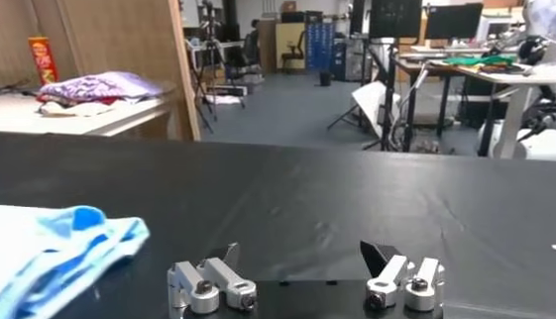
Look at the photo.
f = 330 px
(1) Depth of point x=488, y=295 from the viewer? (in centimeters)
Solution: 26.7cm.
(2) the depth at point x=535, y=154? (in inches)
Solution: 88.1in.
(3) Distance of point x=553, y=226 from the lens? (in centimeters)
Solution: 35.1cm.
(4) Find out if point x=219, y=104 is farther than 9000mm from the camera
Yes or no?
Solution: No.
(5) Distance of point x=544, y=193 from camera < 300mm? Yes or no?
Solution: No.
